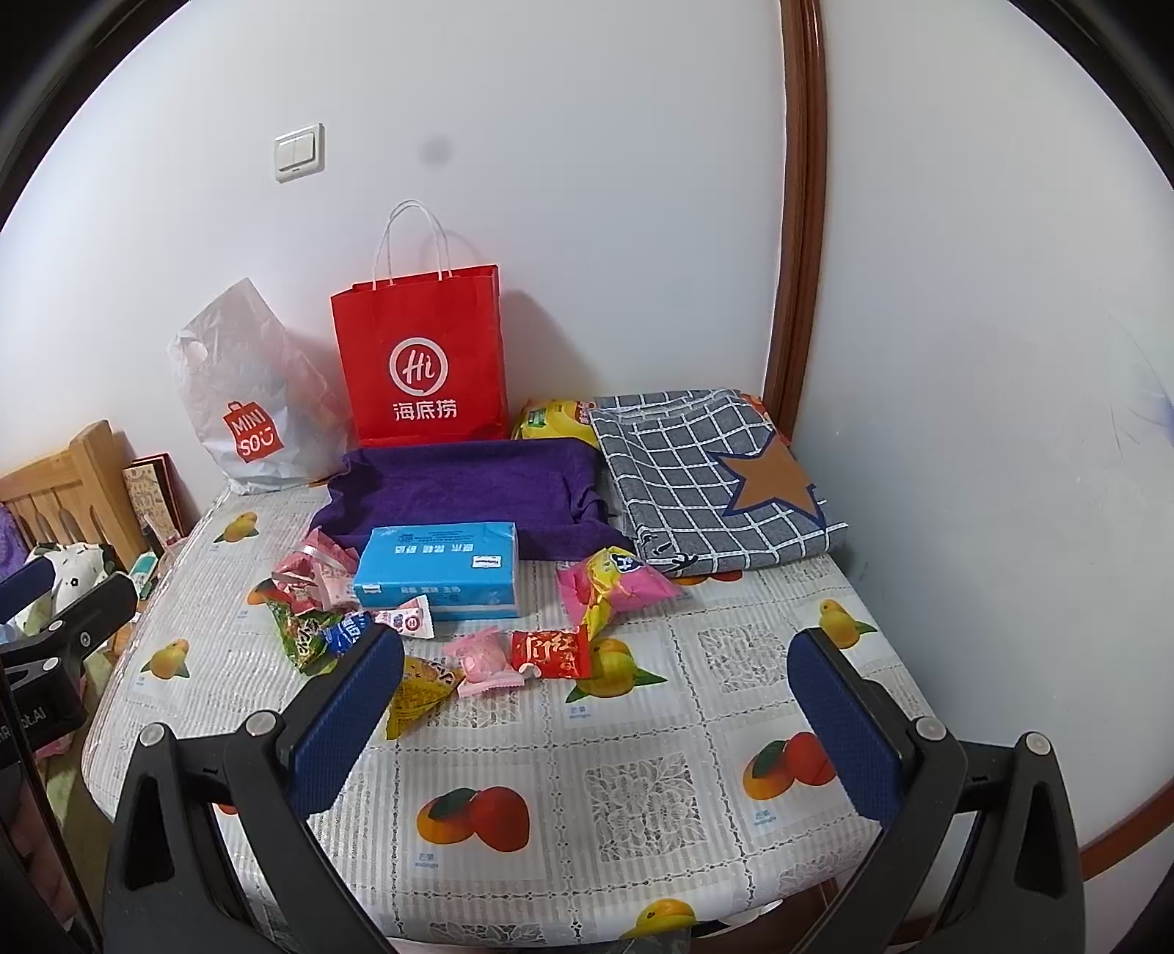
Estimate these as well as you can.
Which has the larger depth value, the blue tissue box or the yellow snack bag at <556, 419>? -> the yellow snack bag
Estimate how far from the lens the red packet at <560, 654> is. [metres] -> 0.362 m
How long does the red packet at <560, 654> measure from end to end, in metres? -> 0.067 m
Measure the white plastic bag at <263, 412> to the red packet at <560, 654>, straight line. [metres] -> 0.521 m
